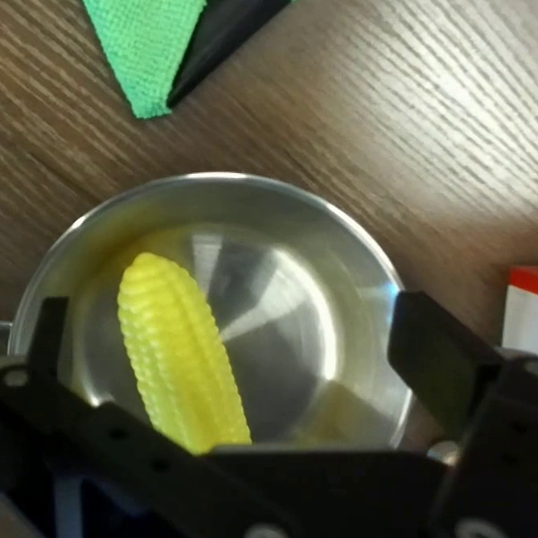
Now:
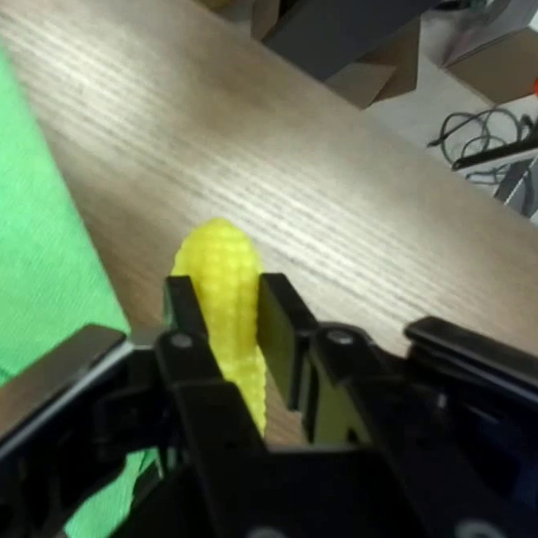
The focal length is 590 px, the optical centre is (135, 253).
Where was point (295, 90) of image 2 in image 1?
out of view
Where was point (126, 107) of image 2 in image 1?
out of view
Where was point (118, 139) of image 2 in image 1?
out of view
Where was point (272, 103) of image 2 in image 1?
out of view
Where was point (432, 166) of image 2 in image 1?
out of view
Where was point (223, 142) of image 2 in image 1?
out of view
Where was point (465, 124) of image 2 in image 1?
out of view
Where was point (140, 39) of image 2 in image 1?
out of view
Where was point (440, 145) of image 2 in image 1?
out of view
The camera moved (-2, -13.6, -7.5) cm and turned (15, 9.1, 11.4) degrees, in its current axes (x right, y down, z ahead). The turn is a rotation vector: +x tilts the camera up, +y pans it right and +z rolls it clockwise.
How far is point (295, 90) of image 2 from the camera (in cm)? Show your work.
In image 1: out of view, so can't triangulate
Depth by eye ~ 32.6 cm
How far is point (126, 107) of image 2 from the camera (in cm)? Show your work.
In image 1: out of view, so can't triangulate
Depth by eye ~ 31.3 cm
